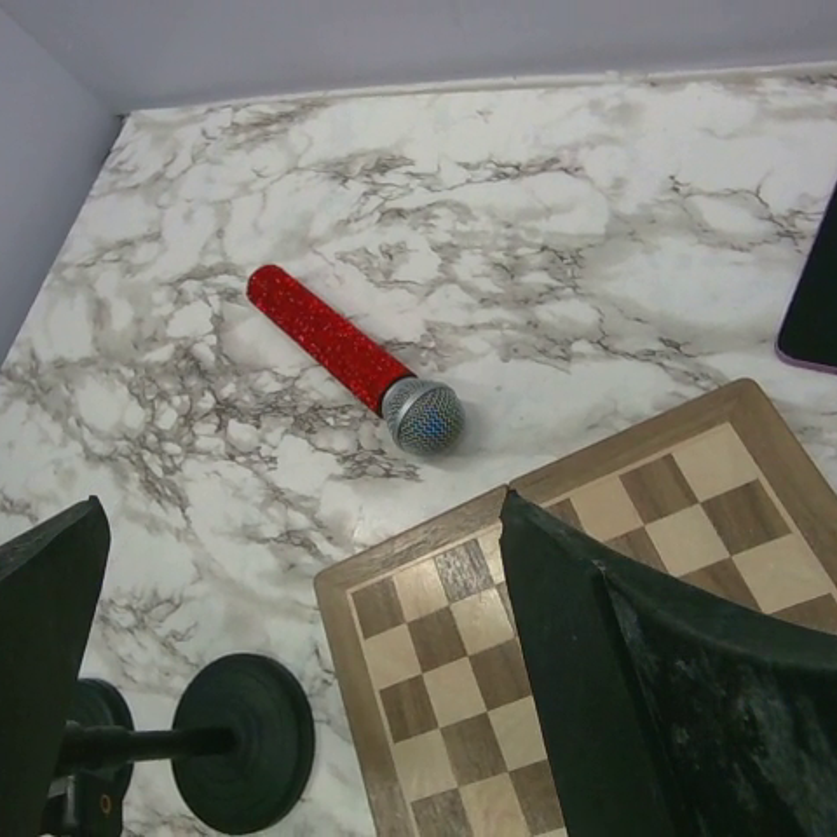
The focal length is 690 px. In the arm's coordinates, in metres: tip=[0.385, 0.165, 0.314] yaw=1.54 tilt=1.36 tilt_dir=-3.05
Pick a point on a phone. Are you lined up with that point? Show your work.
Phone: pixel (832, 330)
Going straight down, the gripper lands at: (575, 658)
Error right in the image ≈ 0.164 m
Error up in the image ≈ 0.157 m
Image right, in the arm's axes = (cos(yaw), sin(yaw)) = (cos(1.54), sin(1.54)) = (0.031, 1.000)
Image up, in the arm's axes = (-sin(yaw), cos(yaw)) = (-1.000, 0.031)
Move = error right × image right + error up × image up = 0.164 × (0.031, 1.000) + 0.157 × (-1.000, 0.031) = (-0.152, 0.169) m
Target = tip + move = (0.385, 0.165) + (-0.152, 0.169) = (0.233, 0.334) m
Distance to move = √((-0.152)² + 0.169²) = 0.227 m
Lined up (within 0.02 m)? 0.227 ≥ 0.02, so no
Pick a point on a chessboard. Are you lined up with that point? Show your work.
Chessboard: pixel (707, 492)
Going straight down, the gripper lands at: (575, 658)
Error right in the image ≈ 0.085 m
Error up in the image ≈ 0.074 m
Image right, in the arm's axes = (cos(yaw), sin(yaw)) = (cos(1.54), sin(1.54)) = (0.031, 1.000)
Image up, in the arm's axes = (-sin(yaw), cos(yaw)) = (-1.000, 0.031)
Move = error right × image right + error up × image up = 0.085 × (0.031, 1.000) + 0.074 × (-1.000, 0.031) = (-0.071, 0.087) m
Target = tip + move = (0.385, 0.165) + (-0.071, 0.087) = (0.314, 0.252) m
Distance to move = √((-0.071)² + 0.087²) = 0.112 m
Lined up (within 0.02 m)? 0.112 ≥ 0.02, so no
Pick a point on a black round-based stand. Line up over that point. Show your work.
Black round-based stand: pixel (239, 748)
Going straight down, the gripper lands at: (575, 658)
Error right in the image ≈ -0.216 m
Error up in the image ≈ -0.045 m
Image right, in the arm's axes = (cos(yaw), sin(yaw)) = (cos(1.54), sin(1.54)) = (0.031, 1.000)
Image up, in the arm's axes = (-sin(yaw), cos(yaw)) = (-1.000, 0.031)
Move = error right × image right + error up × image up = -0.216 × (0.031, 1.000) + (-0.045) × (-1.000, 0.031) = (0.038, -0.217) m
Target = tip + move = (0.385, 0.165) + (0.038, -0.217) = (0.423, -0.052) m
Distance to move = √(0.038² + (-0.217)²) = 0.220 m
Lined up to begin with (within 0.02 m)? 0.220 ≥ 0.02, so no
